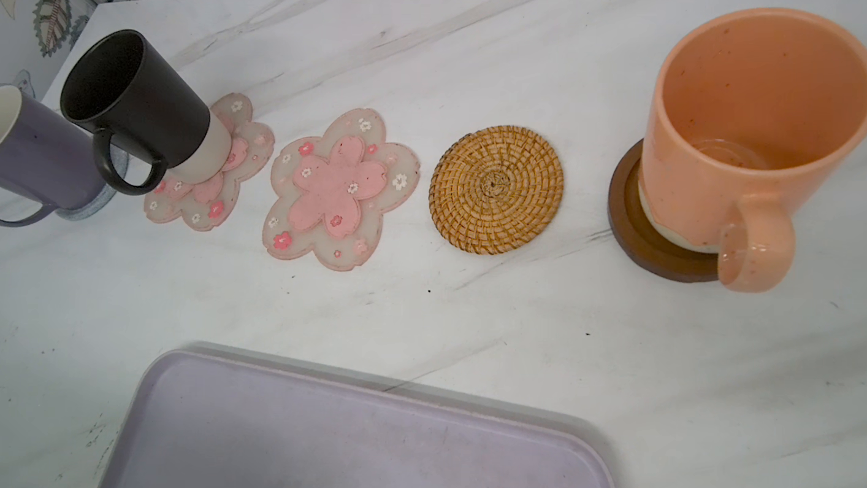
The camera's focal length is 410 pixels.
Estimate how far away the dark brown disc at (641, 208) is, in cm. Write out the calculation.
Physical size ≈ 9.1 cm
Opposite edges: (615, 168), (689, 282)
Size in pixels = √((689 - 615)² + (282 - 168)²) = 136 px
Depth = focal length × physical size / size in pixels = 410 × 9.1 / 136 = 27.4 cm
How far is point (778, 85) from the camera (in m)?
0.22
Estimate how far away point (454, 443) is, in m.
0.27
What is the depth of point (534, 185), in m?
0.32
